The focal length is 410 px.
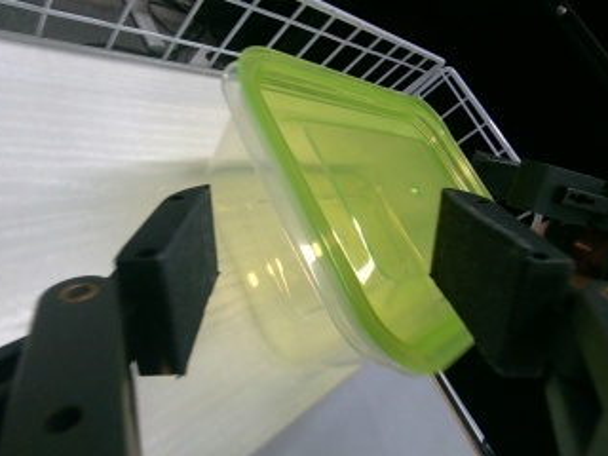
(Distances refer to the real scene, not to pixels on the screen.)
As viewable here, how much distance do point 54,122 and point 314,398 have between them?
1.130 feet

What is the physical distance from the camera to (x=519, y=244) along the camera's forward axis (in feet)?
0.268

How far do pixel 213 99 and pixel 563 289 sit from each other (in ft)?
1.646

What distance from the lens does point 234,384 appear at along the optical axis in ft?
1.138

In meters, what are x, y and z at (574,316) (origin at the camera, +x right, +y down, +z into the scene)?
(0.048, 0.016, 0.074)

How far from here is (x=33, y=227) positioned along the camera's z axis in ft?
0.986

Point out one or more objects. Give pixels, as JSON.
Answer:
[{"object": "box", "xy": [342, 217]}]

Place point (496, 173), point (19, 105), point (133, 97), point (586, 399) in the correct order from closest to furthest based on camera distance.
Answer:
point (586, 399) → point (496, 173) → point (19, 105) → point (133, 97)

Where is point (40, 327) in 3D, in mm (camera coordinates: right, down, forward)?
(-42, 16, 65)

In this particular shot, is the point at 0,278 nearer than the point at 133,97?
Yes

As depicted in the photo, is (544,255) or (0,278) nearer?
(544,255)

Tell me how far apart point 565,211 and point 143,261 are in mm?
230

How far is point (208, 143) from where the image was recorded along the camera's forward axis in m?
0.472

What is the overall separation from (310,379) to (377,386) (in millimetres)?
99

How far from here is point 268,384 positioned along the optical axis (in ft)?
1.214

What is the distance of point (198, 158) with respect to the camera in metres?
0.451

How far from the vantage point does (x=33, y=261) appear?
28.9 cm

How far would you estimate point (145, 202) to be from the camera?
37.7 cm
